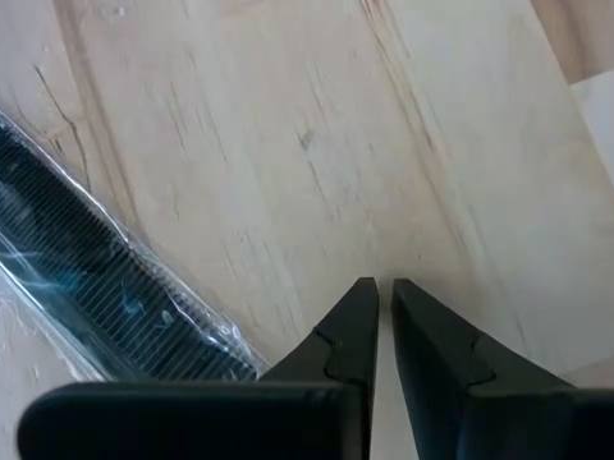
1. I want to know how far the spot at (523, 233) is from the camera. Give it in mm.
Maybe 92 mm.
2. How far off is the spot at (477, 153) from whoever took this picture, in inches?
The spot at (477, 153) sits about 3.8 in away.
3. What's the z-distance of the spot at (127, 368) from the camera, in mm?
The camera is 107 mm from the spot at (127, 368).
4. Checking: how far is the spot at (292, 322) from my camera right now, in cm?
Estimated at 10.2 cm.
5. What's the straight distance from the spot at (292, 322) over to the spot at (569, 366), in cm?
About 6.5 cm apart.
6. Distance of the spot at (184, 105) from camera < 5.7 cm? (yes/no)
no
